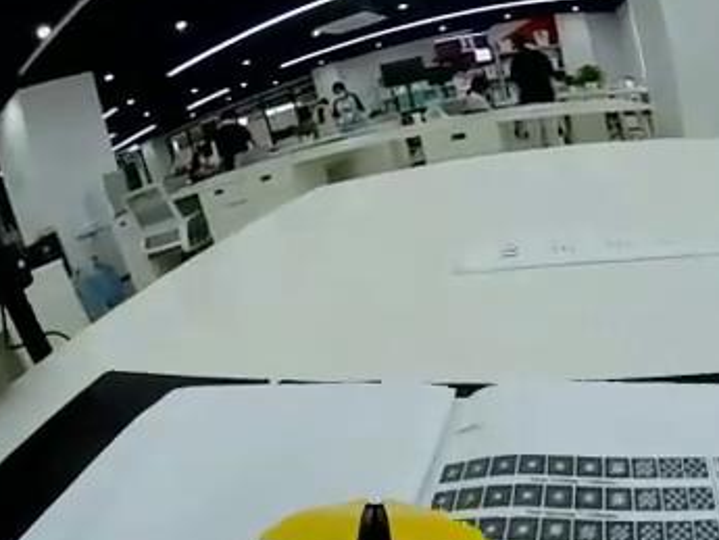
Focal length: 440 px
The camera is separated from the printed page at (661, 513) by 0.09 m.
The distance separating the printed page at (661, 513) and pixel (580, 19) is roughly 7.11 m.
Behind pixel (69, 21), at a greater camera distance, sits pixel (580, 19), by 2.40 m.
From where the picture was taken, pixel (338, 161) is about 3.01 m away.
In camera coordinates, pixel (196, 378) has a depth of 0.26 m.
Looking through the camera, pixel (290, 453) is about 0.17 m away.
